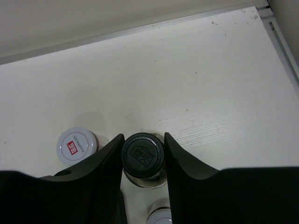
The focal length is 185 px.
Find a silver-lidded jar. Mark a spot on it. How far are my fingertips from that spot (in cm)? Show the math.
Where the fingertips would meet: pixel (144, 137), depth ≈ 14.9 cm
Silver-lidded jar: pixel (77, 146), depth ≈ 28.9 cm
Forward = object depth − fingertip depth = 28.9 − 14.9 = 14.0 cm
Right of the fingertips ≈ -11.0 cm
Down from the fingertips ≈ 3.2 cm
Straight-line distance = √(forward² + right² + down²) = √(14.0² + (-11.0)² + 3.2²) = 18.1 cm
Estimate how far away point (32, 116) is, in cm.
41.2
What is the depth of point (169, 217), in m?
0.25
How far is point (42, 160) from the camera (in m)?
0.38
